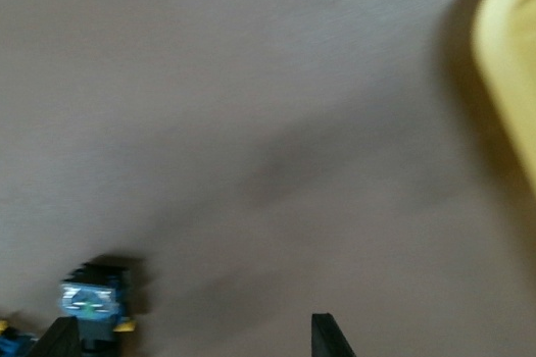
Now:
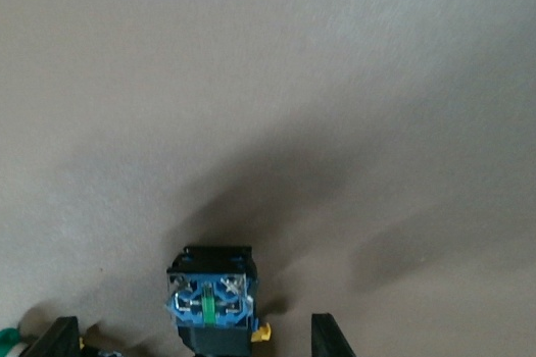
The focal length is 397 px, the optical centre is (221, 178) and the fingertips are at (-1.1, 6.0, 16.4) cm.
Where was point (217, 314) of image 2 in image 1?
[94, 312]
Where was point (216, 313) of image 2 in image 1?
[94, 312]
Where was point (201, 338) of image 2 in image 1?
[84, 327]
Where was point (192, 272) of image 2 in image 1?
[80, 283]
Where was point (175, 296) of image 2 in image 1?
[67, 298]
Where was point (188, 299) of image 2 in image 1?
[76, 301]
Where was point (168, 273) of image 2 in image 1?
[63, 283]
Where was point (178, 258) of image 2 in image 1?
[75, 272]
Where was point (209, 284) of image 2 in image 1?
[91, 292]
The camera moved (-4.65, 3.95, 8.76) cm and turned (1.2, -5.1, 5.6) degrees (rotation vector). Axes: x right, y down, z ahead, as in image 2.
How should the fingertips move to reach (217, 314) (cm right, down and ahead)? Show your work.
In image 1: (94, 312)
Lens distortion: small
With the camera's turn undone = (94, 312) rotated by (-1.2, 5.1, -5.6) degrees = (145, 328)
Disparity in x = 145 - 217 = -72 px
Pixels from centre = 145 - 221 = -76 px
Depth = (focal length * move right - pixels from centre * move ahead) / disparity = (397 * (-4.65) - (-76) * 8.76) / (-72) = (-1846.05 - (-665.76)) / (-72) = -1180.29 / (-72) = 16.4 cm
Right of the camera = (x - centre x) * depth / focal length = (217 - 221) * 16.4 / 397 = -0.2 cm
Down from the camera = (y - centre y) * depth / focal length = (314 - 178) * 16.4 / 397 = 5.6 cm
From the fingertips = (right, down, depth) - fingertips = (-0.2, 5.6, 16.4) - (-1.1, 6.0, 16.4) = (0.9, -0.4, 0.0) cm
Between the fingers? yes
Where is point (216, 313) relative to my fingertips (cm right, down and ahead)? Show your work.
In image 1: (94, 312)
Lens distortion: small
With the camera's turn undone = (94, 312) rotated by (-1.2, 5.1, -5.6) degrees = (145, 328)
Disparity in x = 145 - 216 = -71 px
Pixels from centre = 145 - 221 = -76 px
Depth = (focal length * move right - pixels from centre * move ahead) / disparity = (397 * (-4.65) - (-76) * 8.76) / (-71) = (-1846.05 - (-665.76)) / (-71) = -1180.29 / (-71) = 16.6 cm
Right of the camera = (x - centre x) * depth / focal length = (216 - 221) * 16.6 / 397 = -0.2 cm
Down from the camera = (y - centre y) * depth / focal length = (313 - 178) * 16.6 / 397 = 5.6 cm
From the fingertips = (right, down, depth) - fingertips = (-0.2, 5.6, 16.6) - (-1.1, 6.0, 16.4) = (0.9, -0.4, 0.2) cm
Between the fingers? yes
